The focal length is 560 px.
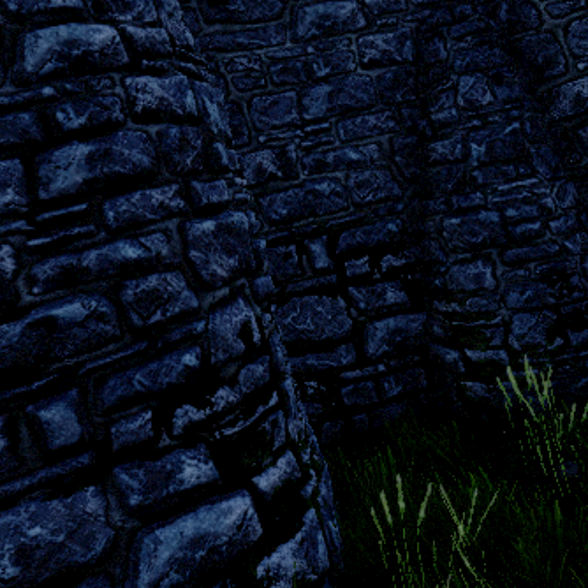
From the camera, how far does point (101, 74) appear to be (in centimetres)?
448

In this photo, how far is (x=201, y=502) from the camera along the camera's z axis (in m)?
4.77

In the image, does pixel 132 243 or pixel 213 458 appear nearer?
pixel 132 243

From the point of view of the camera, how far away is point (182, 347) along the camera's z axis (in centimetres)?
474

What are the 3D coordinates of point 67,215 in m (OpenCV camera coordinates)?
(-1.82, -0.62, 4.26)

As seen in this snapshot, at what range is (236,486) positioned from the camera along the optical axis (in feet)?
16.3

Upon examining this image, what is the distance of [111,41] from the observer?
4498mm

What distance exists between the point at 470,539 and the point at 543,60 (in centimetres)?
671

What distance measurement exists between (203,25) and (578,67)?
5.51m

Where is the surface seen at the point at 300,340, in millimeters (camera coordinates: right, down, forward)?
(20, 646, 8756)

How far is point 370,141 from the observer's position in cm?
876

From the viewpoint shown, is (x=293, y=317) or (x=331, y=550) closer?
(x=331, y=550)

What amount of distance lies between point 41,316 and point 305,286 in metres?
5.01

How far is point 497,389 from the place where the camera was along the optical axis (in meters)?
8.22

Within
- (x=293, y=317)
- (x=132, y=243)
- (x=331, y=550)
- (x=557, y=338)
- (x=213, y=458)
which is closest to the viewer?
(x=132, y=243)

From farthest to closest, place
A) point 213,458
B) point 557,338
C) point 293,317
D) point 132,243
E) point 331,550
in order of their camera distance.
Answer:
point 293,317
point 557,338
point 331,550
point 213,458
point 132,243

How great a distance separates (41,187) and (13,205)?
0.26 meters

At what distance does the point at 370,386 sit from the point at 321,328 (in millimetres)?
1152

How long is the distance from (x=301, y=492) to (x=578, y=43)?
23.9 feet

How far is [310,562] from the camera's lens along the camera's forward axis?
17.1 ft

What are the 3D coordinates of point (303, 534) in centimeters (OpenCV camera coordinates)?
(2, 200, 526)

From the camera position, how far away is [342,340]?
8.91 meters

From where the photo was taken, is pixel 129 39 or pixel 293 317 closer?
pixel 129 39
